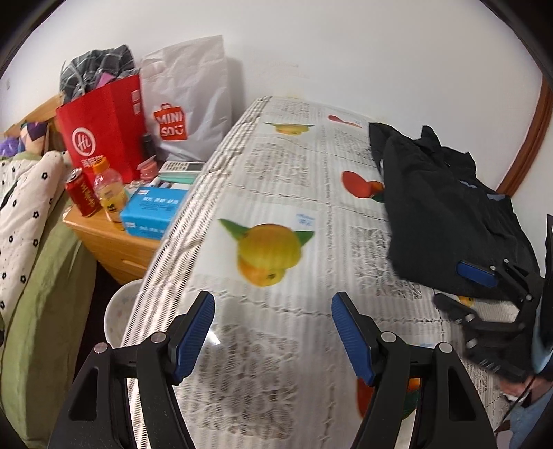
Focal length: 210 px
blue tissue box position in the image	<151, 214>
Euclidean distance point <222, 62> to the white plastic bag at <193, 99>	12 cm
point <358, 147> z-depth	32 cm
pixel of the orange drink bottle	<109, 192>
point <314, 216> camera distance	21 cm
